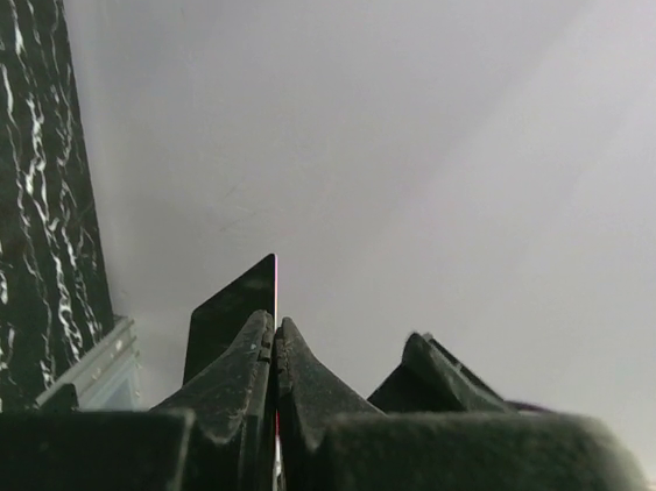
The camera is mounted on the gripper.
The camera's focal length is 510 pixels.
The z-distance from the camera to the point at <141, 82> is 681 mm.
The camera is separated from the point at <506, 169> by 679 mm.
The range from the camera to the point at <317, 313> is 760 mm.
